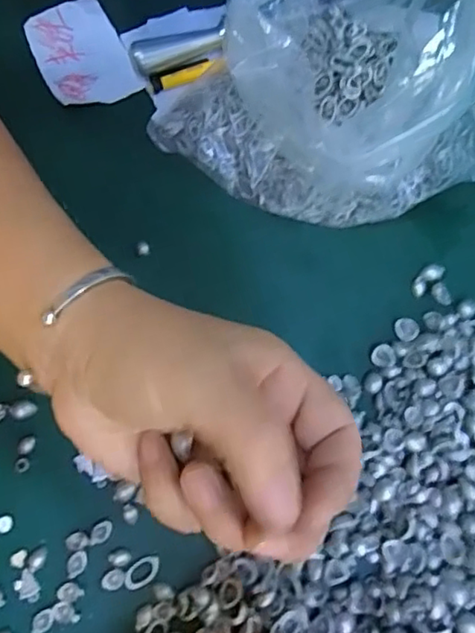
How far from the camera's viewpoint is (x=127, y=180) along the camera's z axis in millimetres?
337

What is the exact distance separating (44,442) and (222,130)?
19.0cm

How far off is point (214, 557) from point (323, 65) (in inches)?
10.21

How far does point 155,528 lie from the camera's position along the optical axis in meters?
0.31

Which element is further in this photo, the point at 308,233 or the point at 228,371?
the point at 308,233

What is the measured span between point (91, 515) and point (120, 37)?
0.27 m

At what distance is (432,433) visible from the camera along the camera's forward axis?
0.31 meters

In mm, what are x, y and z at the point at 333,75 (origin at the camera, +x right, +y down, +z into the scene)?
(54, -136, 312)

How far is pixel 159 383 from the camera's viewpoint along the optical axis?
0.638 feet

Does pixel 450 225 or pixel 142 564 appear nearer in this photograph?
pixel 142 564

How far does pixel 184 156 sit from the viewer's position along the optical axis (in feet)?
1.12

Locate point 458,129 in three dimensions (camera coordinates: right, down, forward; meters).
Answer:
(0.130, -0.111, 0.332)

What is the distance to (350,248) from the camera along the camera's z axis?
1.105 feet

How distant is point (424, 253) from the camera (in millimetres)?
339

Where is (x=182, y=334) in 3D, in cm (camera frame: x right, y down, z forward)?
(-1.9, 0.4, 20.7)

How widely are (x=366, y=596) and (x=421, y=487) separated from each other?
56 millimetres

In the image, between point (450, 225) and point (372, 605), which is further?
point (450, 225)

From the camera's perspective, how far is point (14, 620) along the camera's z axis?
29.9cm

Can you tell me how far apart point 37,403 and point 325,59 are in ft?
0.79

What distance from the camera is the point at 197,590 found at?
305 mm

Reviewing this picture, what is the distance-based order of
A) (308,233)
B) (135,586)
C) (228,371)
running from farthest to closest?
(308,233) → (135,586) → (228,371)

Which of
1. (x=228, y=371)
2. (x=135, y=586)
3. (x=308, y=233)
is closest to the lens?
(x=228, y=371)

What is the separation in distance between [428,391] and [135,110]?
0.23 m
